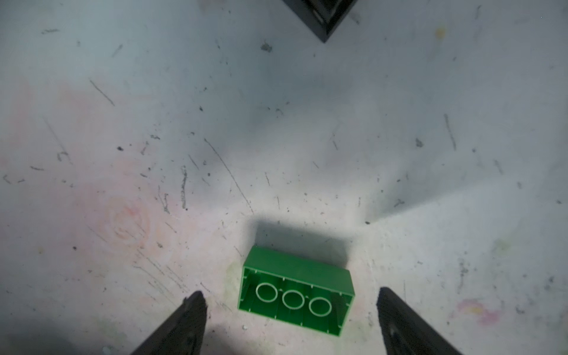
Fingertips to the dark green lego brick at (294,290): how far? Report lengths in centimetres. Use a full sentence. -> The gap from the gripper tips to the dark green lego brick at (294,290) is around 2.1 cm.
